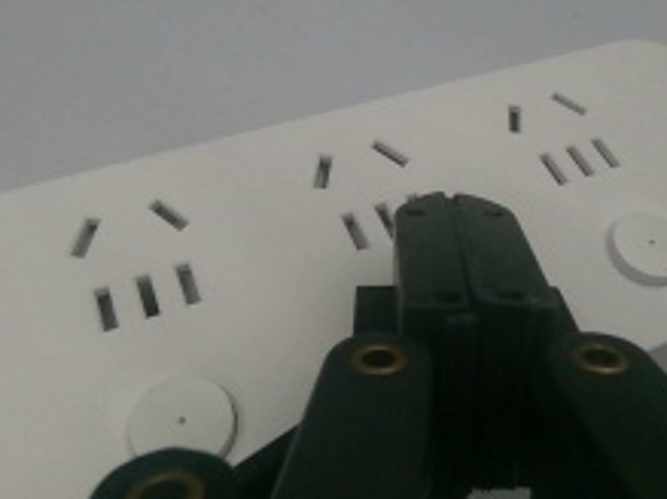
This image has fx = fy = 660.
| camera-to-pixel (x=476, y=44) distance | 18.8 cm |
| camera-to-round button at (x=647, y=247) distance | 11.2 cm |
| camera-to-pixel (x=28, y=89) distance | 16.9 cm |
| camera-to-pixel (x=10, y=321) distance | 10.1 cm |
| camera-to-pixel (x=147, y=62) distance | 17.6 cm |
| camera-to-pixel (x=625, y=132) distance | 12.8 cm |
| distance from camera to pixel (x=144, y=217) | 11.1 cm |
